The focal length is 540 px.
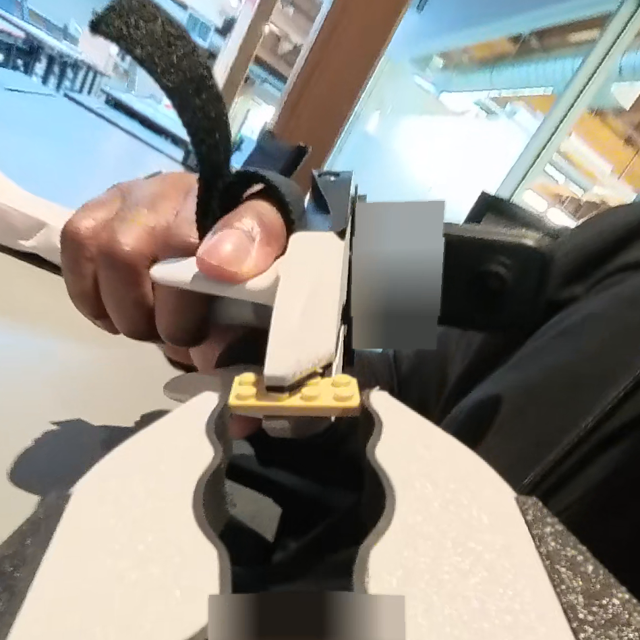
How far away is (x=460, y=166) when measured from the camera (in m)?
3.773

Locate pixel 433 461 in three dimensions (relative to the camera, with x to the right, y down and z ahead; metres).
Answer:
(0.021, 0.027, 0.098)

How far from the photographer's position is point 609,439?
0.268 metres

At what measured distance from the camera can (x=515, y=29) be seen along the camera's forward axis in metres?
3.919

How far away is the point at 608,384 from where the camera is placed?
0.942ft

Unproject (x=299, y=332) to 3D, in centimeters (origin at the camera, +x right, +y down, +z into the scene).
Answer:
(-0.6, 0.5, 13.7)

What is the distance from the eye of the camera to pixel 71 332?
15.36 inches

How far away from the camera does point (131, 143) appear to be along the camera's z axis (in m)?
2.182

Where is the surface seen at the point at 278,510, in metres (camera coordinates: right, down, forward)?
(-0.031, 0.142, 0.378)

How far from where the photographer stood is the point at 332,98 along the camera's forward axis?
1665 millimetres

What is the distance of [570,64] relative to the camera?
3415 millimetres

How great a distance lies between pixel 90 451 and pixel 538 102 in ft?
11.946

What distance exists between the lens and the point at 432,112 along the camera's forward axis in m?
4.582
